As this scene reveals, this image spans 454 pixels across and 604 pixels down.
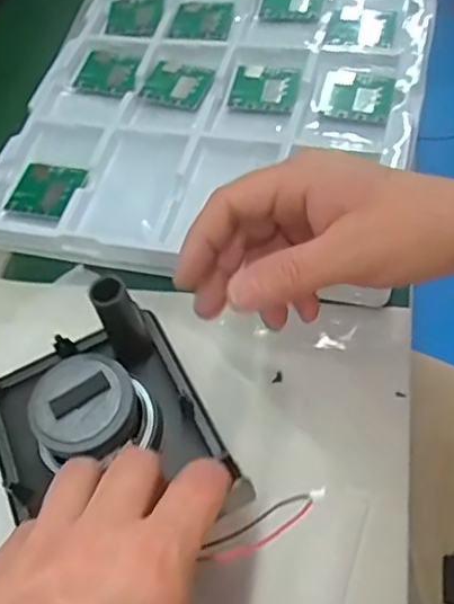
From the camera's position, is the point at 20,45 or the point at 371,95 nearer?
the point at 371,95

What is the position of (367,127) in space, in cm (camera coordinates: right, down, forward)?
(11.1, -13.7, 49.7)

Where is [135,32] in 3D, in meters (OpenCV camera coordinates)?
(-0.086, -0.255, 0.589)

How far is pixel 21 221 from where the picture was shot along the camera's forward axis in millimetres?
473

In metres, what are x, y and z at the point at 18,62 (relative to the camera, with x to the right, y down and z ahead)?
(-0.240, -0.276, 0.718)

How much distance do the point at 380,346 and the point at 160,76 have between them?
1.015ft

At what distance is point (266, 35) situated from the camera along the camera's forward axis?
558mm

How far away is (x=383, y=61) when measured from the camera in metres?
0.524

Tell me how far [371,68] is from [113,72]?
0.740ft

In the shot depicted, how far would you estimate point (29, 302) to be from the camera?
463 mm

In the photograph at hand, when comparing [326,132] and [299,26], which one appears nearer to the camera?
[326,132]

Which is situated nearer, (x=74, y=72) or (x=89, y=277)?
(x=89, y=277)

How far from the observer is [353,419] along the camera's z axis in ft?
1.270

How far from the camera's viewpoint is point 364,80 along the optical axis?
514 millimetres

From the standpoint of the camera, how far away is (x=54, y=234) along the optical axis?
18.19 inches

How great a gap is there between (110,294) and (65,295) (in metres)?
0.131

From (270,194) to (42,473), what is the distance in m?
0.190

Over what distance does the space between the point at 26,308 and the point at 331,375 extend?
223 millimetres

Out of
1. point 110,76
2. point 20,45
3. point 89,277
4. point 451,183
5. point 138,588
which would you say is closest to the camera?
point 138,588

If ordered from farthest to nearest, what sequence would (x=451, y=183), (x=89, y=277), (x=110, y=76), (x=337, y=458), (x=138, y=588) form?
(x=110, y=76), (x=89, y=277), (x=337, y=458), (x=451, y=183), (x=138, y=588)

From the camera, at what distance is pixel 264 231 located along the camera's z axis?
12.44 inches

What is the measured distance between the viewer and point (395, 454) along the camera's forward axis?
0.371m

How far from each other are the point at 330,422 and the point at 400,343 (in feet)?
0.234
